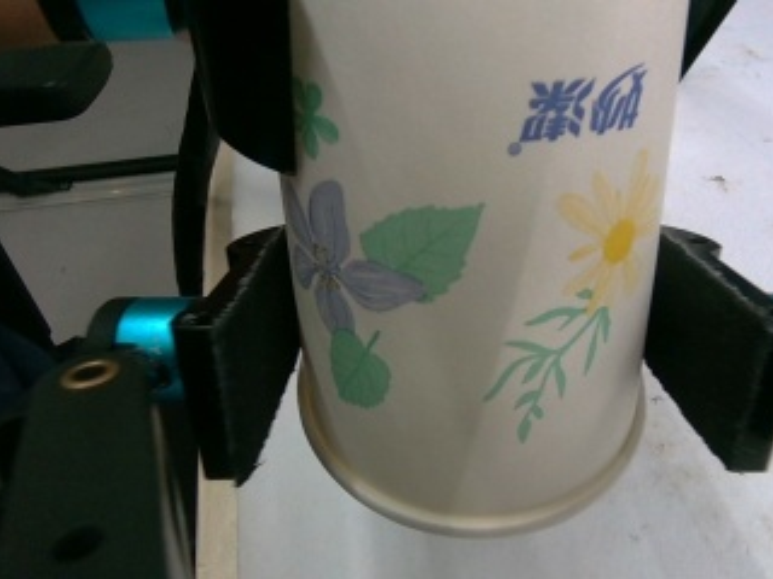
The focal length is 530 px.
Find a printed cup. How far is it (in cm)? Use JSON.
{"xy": [472, 194], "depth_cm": 6.7}
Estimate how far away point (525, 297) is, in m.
0.074
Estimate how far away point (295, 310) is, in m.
0.102
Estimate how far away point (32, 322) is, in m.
0.425
